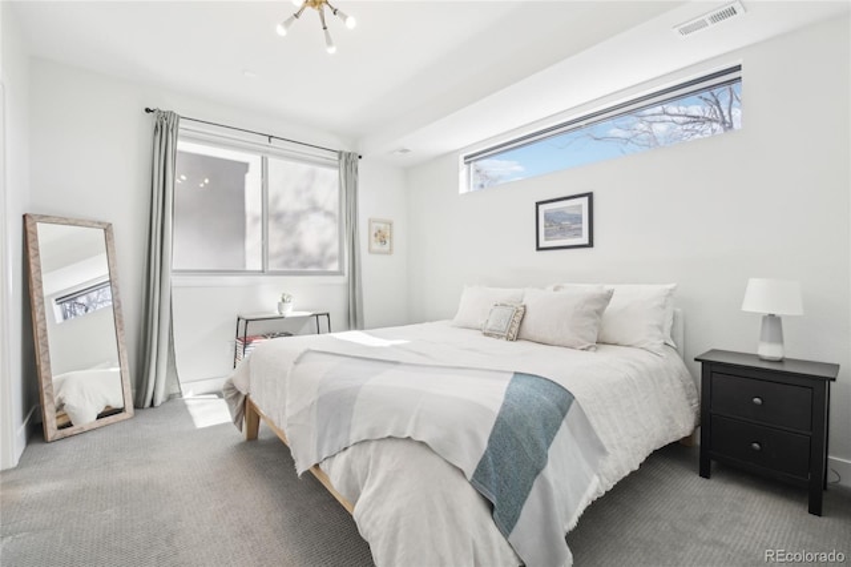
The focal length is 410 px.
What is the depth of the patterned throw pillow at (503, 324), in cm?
278.5
